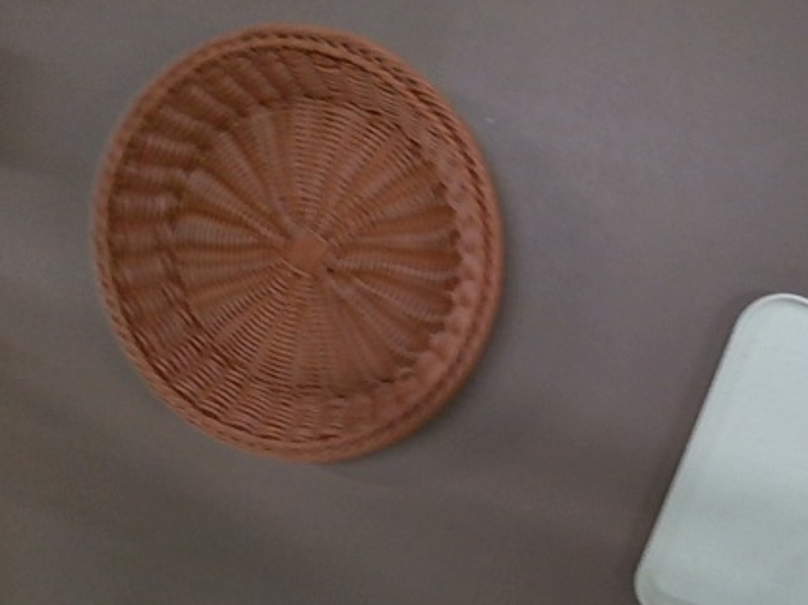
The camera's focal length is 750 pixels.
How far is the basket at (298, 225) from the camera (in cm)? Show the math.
Real size ≈ 28.7 cm
Edge pixels: (298, 28), (298, 459)
Apparent size = 459 − 28 = 431 px
Depth = focal length × real size / apparent size = 750 × 28.7 / 431 = 49.9 cm
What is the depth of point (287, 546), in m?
0.610
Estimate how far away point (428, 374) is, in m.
0.533
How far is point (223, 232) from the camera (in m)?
0.557
